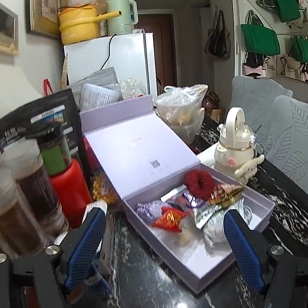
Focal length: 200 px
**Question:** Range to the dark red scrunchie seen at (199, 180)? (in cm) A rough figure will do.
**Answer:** Approximately 44 centimeters.

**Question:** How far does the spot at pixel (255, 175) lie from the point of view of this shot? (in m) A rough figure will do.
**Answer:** It's about 0.50 meters away.

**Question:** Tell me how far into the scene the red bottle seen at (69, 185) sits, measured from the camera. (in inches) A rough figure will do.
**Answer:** Its depth is about 12 inches.

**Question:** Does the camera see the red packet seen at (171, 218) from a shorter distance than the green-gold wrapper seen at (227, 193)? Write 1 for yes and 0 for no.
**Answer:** 1

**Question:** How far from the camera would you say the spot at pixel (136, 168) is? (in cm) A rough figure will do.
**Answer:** Around 43 centimeters.

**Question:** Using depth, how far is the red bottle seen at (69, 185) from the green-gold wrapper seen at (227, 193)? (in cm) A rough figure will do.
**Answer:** The distance is about 30 centimeters.

